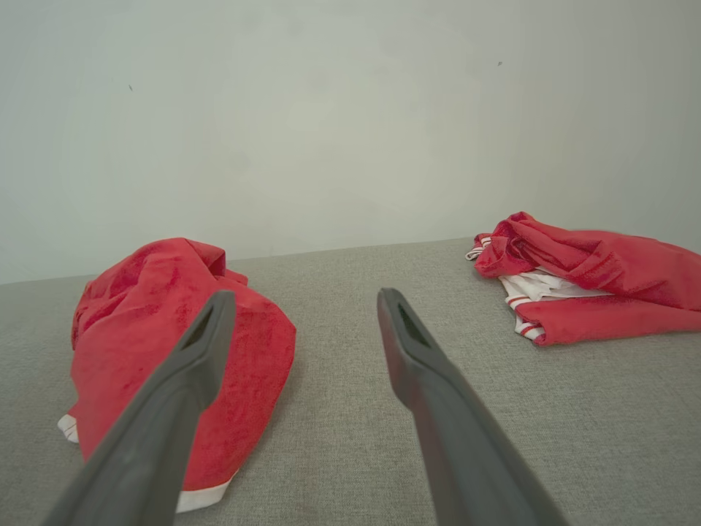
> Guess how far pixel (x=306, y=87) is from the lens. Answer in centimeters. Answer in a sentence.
The camera is separated from pixel (x=306, y=87) by 54.7 centimeters.
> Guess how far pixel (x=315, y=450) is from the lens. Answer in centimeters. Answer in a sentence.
The camera is separated from pixel (x=315, y=450) by 21.0 centimeters.
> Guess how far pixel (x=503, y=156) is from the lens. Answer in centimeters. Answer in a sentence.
The camera is separated from pixel (x=503, y=156) by 59.7 centimeters.
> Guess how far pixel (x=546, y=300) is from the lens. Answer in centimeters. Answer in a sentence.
The camera is separated from pixel (x=546, y=300) by 30.4 centimeters.
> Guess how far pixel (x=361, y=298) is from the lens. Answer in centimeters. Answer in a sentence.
The camera is separated from pixel (x=361, y=298) by 34.6 centimeters.
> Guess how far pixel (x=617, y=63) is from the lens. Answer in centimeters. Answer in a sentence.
The camera is separated from pixel (x=617, y=63) by 54.2 centimeters.
